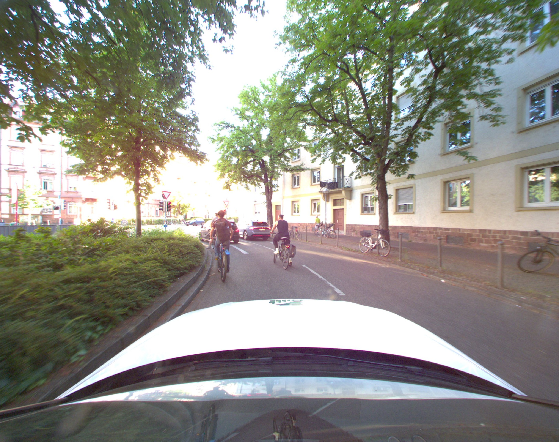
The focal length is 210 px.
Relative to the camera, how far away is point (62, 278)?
2.63 m

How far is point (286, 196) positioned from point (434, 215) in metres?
15.6

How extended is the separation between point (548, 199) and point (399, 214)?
254 inches

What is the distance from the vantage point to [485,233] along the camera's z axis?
923 centimetres

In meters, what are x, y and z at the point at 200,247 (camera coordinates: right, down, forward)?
(-2.88, 0.97, 7.30)

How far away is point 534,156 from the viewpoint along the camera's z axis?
7.72 meters

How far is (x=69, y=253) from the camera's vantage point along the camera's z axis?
417 centimetres

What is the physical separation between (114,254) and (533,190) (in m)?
14.3

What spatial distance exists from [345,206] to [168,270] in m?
16.0

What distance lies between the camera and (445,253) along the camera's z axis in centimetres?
866

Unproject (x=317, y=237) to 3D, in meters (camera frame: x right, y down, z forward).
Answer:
(2.70, 1.36, 16.60)

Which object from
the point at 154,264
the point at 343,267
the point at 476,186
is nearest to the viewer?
the point at 154,264

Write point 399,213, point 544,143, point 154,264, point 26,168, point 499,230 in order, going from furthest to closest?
point 26,168 > point 399,213 > point 499,230 > point 544,143 > point 154,264

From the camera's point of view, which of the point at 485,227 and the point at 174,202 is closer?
the point at 485,227

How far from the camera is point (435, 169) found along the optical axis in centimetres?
1149

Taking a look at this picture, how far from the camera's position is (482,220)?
941 centimetres

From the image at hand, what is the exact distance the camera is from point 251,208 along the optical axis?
95.0 ft

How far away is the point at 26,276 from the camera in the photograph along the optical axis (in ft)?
8.61

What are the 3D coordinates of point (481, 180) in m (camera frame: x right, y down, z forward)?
(8.95, -1.73, 9.47)

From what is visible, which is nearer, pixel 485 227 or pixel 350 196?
pixel 485 227

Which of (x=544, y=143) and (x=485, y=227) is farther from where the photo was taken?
(x=485, y=227)

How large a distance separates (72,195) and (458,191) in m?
49.2

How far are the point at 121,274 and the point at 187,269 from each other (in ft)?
6.55
